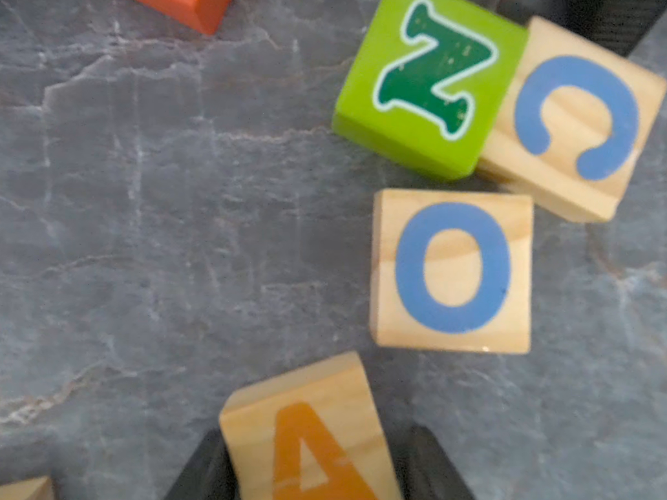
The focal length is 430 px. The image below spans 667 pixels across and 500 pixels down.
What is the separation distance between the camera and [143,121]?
0.10 m

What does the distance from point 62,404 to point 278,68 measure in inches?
3.47

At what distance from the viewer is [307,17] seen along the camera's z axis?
0.322ft

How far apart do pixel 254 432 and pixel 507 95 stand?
0.266 ft

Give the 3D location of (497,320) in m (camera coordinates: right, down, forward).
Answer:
(0.032, 0.012, 0.089)

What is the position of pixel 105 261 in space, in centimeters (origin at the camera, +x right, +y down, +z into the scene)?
(-5.3, 0.2, 9.8)

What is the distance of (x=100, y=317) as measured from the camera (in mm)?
99

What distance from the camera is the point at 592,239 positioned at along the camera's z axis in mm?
104

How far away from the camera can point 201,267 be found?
10.0cm

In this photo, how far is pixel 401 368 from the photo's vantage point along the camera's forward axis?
0.10m

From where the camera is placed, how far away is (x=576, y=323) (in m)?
0.10

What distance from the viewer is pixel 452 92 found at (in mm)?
81

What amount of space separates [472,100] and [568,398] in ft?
0.22

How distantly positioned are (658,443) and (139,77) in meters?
0.14
